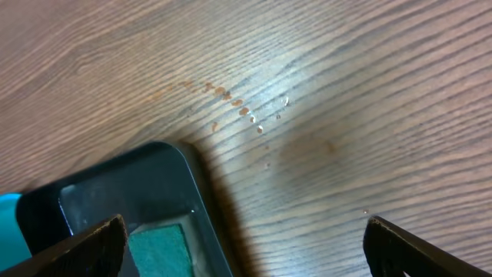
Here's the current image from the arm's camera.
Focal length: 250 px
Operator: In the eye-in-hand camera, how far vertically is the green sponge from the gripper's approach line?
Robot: The green sponge is 0.11 m down.
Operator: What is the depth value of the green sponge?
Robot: I'd estimate 0.22 m.
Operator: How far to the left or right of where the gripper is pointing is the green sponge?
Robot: For the green sponge: 0.08 m left.
